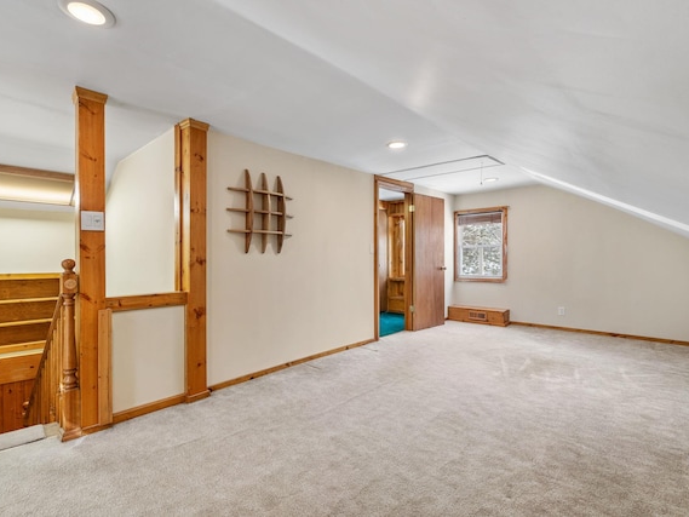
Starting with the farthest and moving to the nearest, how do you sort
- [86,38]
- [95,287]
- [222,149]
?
1. [222,149]
2. [95,287]
3. [86,38]

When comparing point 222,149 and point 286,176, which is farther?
point 286,176

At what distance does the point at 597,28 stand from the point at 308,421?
94.5 inches

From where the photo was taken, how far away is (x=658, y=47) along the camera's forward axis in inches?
23.8

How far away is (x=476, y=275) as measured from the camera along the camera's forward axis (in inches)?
246

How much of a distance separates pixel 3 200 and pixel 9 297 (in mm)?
1164

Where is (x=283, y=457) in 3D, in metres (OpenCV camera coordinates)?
(-0.34, 1.10, 1.98)

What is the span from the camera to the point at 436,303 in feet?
18.6

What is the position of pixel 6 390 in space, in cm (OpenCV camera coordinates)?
(-349, 136, 357)

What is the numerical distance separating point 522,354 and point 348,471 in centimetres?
295

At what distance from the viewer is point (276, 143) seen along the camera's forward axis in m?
3.31

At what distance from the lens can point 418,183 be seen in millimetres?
5349

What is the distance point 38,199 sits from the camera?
4228 mm

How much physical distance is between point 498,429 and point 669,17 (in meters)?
2.36

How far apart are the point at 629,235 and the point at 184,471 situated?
5.57 metres

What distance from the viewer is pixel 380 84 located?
1.94 metres

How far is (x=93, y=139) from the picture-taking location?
224 cm

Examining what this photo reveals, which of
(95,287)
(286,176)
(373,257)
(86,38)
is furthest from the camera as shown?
(373,257)

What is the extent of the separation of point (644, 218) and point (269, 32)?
15.0ft

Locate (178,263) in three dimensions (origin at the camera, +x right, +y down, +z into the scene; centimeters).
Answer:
(-132, 4, 281)

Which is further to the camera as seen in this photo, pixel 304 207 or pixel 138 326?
pixel 304 207

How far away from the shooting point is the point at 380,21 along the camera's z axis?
3.67 feet
